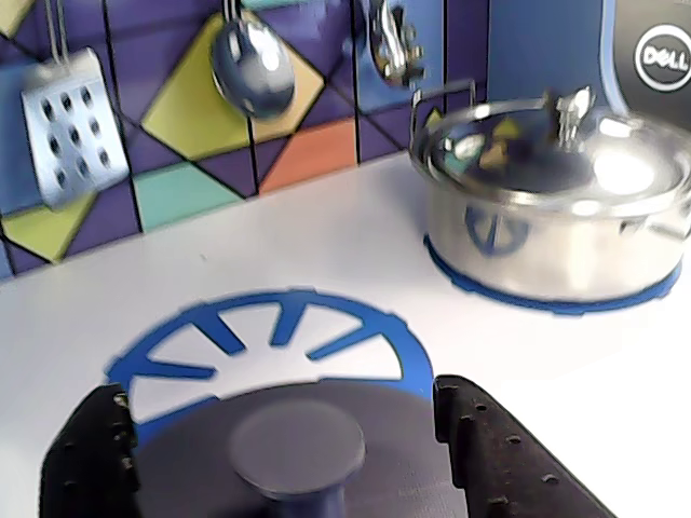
<question>How far off is the pale counter at 324,236 from whoever took this picture, in centimeters? No need to be exact.</question>
<answer>29 centimetres</answer>
<question>If you stretched a string from the ladle at 254,70 straight to the pale counter at 324,236, how long would it be, in centimeters? No need to be exact.</question>
<answer>7 centimetres</answer>
<question>How far off is the shiny steel pot at 556,206 from whoever took this picture, in centimeters? No need to be exact.</question>
<answer>22 centimetres</answer>
